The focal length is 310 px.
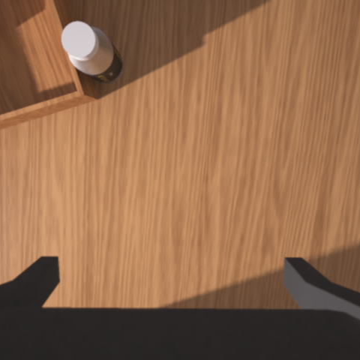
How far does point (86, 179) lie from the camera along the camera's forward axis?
414 millimetres

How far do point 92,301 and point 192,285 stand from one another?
0.146 m

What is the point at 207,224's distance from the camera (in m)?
0.428

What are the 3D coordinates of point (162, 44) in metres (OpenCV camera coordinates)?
(-0.021, -0.169, 0.387)

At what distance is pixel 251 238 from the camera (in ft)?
1.419

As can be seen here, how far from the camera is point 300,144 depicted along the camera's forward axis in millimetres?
412

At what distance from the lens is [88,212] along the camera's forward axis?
42.1cm

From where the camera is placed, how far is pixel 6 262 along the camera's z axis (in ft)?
1.414

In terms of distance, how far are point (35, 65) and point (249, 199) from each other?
0.327 meters

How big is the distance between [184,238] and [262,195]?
0.399 feet

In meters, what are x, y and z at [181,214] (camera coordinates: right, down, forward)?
(0.001, 0.047, 0.425)

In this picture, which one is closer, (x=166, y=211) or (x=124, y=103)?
(x=124, y=103)

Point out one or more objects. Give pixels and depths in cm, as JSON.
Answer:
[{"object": "bottle", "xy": [92, 53], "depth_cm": 27.7}]

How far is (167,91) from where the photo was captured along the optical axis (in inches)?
15.63

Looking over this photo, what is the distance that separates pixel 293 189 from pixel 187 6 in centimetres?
26.8

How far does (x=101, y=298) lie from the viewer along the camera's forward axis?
17.45 inches
